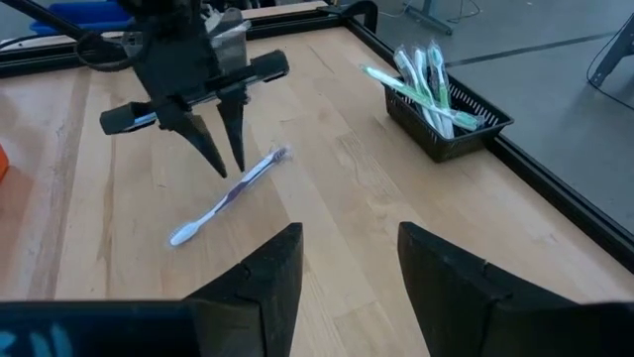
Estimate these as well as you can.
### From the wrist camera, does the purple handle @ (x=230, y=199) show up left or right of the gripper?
left

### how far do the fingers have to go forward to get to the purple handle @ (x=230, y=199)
approx. 250 mm

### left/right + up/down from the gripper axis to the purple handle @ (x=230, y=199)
116 mm left, then 100 mm down

